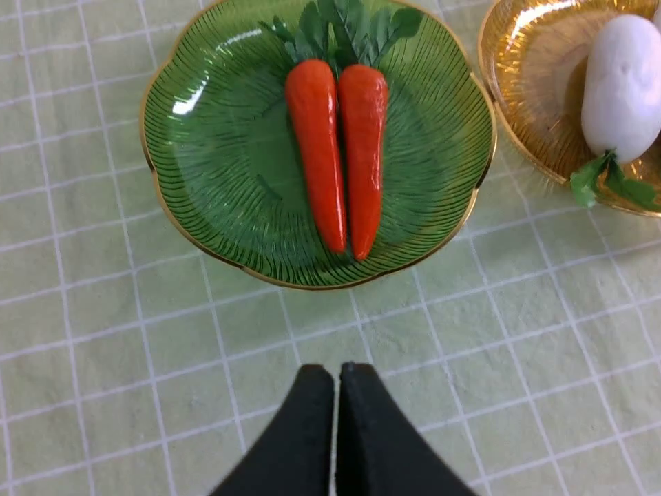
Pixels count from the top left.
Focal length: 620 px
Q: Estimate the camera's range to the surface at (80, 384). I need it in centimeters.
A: 40 centimeters
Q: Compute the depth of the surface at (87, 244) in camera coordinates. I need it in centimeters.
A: 44 centimeters
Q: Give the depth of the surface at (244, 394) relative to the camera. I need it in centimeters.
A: 41 centimeters
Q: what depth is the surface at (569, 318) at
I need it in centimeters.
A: 44 centimeters
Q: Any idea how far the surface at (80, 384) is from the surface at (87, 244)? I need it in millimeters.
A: 98 millimeters
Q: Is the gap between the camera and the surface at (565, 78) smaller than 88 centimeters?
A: yes
